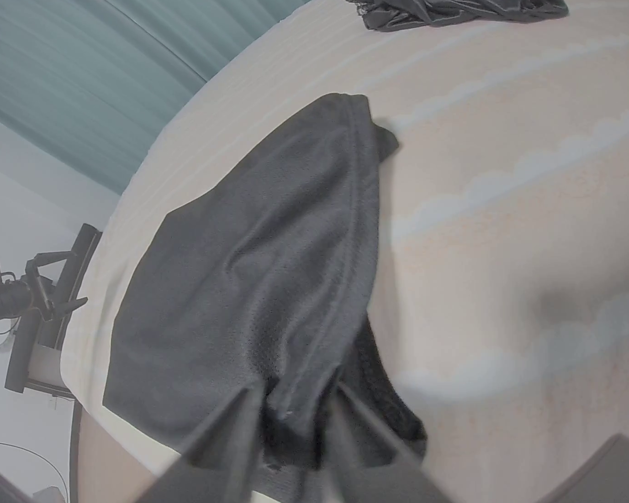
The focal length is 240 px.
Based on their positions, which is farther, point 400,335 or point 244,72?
point 244,72

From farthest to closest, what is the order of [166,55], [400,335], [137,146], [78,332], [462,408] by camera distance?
[137,146], [166,55], [78,332], [400,335], [462,408]

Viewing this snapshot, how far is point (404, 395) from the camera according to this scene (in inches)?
3.33

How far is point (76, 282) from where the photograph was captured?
147.8 centimetres

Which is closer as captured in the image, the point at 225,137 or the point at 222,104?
the point at 225,137

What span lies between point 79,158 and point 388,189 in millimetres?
2707

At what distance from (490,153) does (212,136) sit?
419 mm

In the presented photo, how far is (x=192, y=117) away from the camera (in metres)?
0.634

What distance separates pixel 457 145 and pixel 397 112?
57mm

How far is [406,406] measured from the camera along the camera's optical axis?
0.083 meters

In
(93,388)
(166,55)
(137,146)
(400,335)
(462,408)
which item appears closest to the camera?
(462,408)

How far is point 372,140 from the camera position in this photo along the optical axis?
0.495 feet

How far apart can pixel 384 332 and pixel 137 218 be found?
58.7 cm

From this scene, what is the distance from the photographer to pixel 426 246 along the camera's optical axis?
0.106 meters

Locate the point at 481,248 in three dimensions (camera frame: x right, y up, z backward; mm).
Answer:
(72, 1, -92)

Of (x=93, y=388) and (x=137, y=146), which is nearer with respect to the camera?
(x=93, y=388)

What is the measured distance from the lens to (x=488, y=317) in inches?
3.14

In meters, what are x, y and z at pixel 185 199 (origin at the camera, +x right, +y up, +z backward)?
(-0.187, 0.077, -0.310)

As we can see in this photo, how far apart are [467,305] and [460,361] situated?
22 millimetres

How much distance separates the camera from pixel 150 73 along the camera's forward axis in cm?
112.1

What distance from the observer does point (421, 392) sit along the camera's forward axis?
80 mm

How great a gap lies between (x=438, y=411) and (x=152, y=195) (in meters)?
0.604

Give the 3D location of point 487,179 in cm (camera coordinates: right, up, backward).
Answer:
(8.6, 3.5, -10.2)
